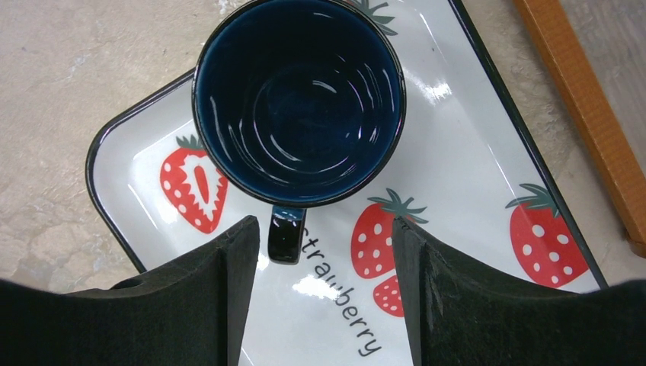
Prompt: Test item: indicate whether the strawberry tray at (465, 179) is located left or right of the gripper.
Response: Right

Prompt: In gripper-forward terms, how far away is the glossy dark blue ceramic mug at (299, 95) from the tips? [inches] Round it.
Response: Roughly 3 in

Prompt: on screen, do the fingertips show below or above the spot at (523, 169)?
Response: Below

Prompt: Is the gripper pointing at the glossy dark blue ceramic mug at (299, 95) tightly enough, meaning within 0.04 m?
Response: Yes

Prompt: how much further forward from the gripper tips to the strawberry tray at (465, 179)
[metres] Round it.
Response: Roughly 0.06 m

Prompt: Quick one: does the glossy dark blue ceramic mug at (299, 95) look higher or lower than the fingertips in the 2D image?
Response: Higher

